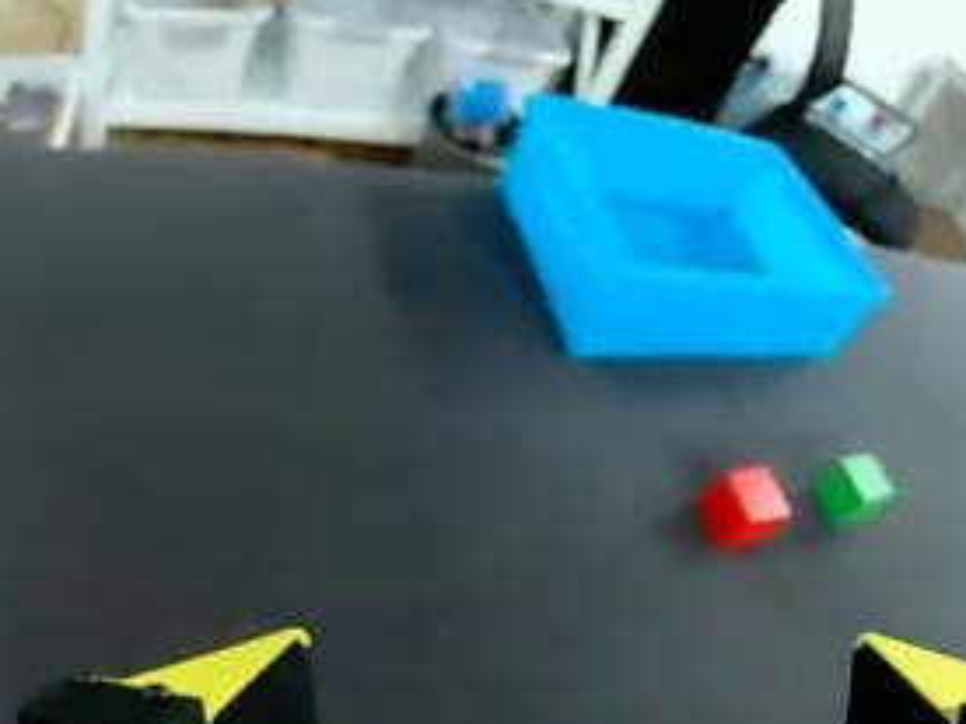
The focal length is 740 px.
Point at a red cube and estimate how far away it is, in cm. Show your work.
Position in the image: (747, 512)
Endpoints: (705, 527), (783, 487)
Apparent size = √((783 − 705)² + (527 − 487)²) = 88 px
True size ≈ 4.5 cm
Distance = focal length × true size / apparent size = 740 × 4.5 / 88 = 37.8 cm
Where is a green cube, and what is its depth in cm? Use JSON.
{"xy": [855, 487], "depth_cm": 40.1}
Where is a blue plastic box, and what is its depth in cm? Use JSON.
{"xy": [677, 236], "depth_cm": 54.1}
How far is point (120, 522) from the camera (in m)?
0.24
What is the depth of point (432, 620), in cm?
27.9
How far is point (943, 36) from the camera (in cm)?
240.8
